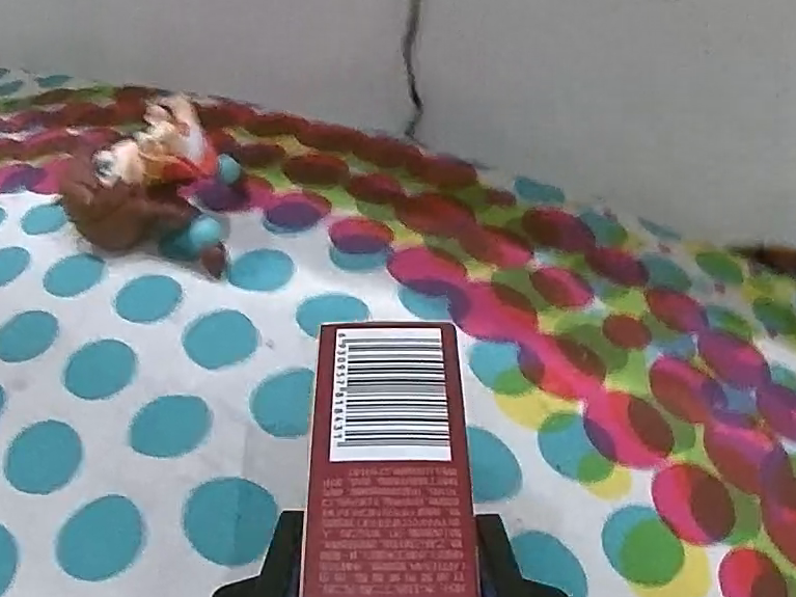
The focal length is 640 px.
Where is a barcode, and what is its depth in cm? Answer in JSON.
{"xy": [387, 371], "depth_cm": 12.1}
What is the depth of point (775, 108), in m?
0.22
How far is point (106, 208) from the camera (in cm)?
20.0
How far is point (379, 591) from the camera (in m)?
0.10
